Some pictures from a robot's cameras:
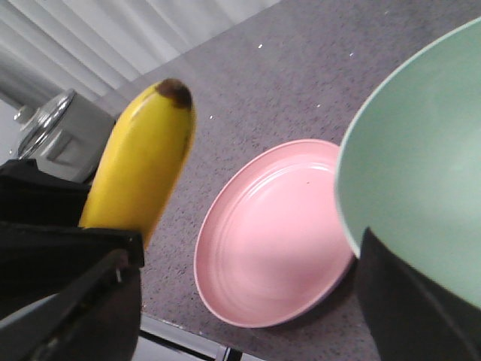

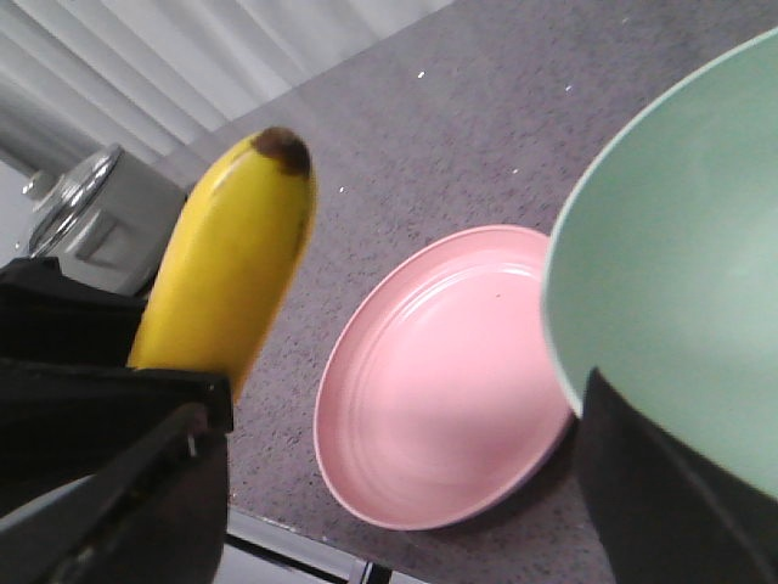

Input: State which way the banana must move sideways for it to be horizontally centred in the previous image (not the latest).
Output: right
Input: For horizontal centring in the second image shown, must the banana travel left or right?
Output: right
